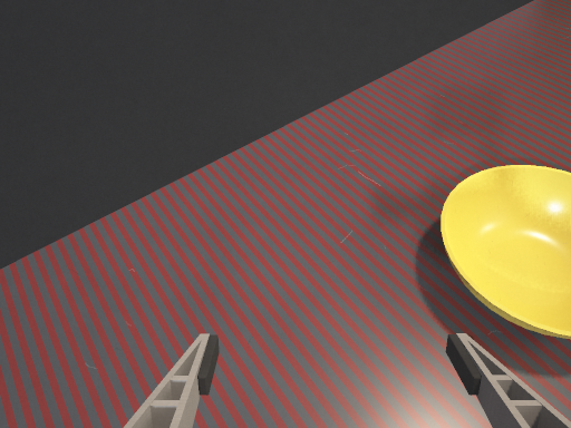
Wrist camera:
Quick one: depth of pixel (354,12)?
Its depth is about 209.2 cm.
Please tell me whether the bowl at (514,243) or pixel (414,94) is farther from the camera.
Pixel (414,94) is more distant.
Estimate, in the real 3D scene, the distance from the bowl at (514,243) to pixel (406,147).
That's roughly 14.0 cm.
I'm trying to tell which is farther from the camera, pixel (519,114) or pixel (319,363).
My answer is pixel (519,114).
